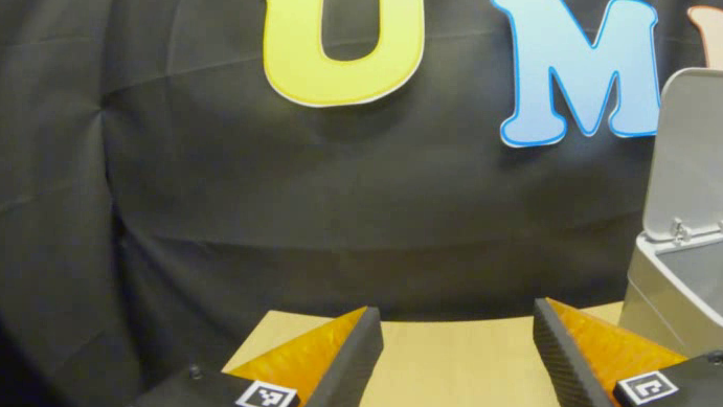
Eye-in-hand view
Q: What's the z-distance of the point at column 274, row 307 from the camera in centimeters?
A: 76.8
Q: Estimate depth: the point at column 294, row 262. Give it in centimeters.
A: 70.7
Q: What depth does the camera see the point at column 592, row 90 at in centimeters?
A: 44.7
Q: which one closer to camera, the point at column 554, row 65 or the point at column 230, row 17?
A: point at column 554, row 65
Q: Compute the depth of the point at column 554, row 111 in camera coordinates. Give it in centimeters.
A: 48.1
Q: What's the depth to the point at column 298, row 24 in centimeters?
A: 55.3
